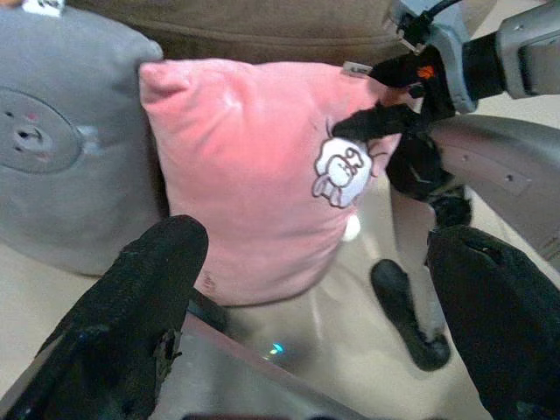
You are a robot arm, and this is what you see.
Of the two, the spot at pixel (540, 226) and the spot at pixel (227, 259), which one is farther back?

spot at pixel (227, 259)

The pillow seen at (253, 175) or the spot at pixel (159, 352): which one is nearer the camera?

spot at pixel (159, 352)

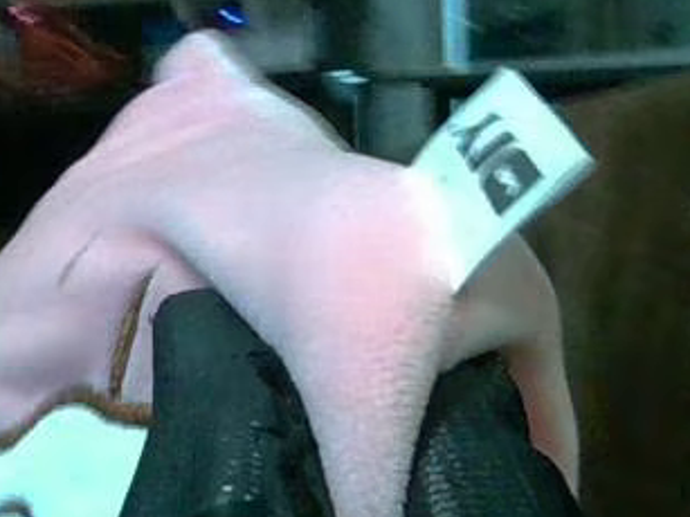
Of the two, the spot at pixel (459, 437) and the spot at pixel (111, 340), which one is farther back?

spot at pixel (111, 340)

